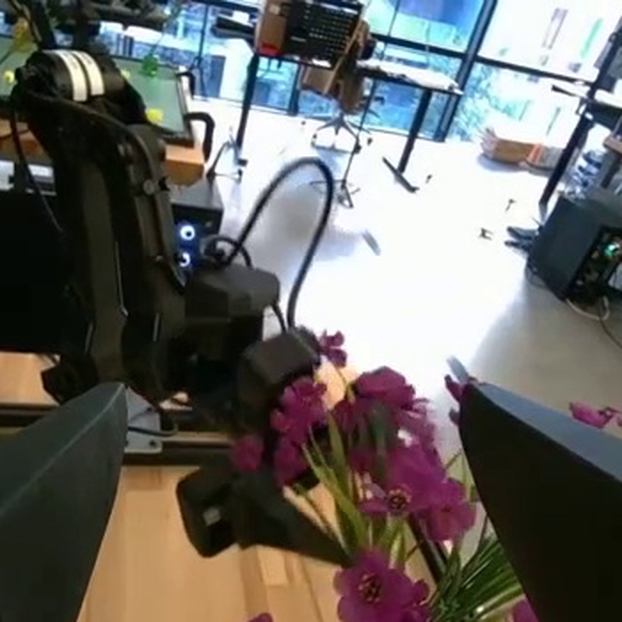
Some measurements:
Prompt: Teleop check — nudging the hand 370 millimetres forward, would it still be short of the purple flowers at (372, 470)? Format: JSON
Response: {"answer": false}

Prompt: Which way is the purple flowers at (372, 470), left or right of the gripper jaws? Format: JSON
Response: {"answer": "right"}

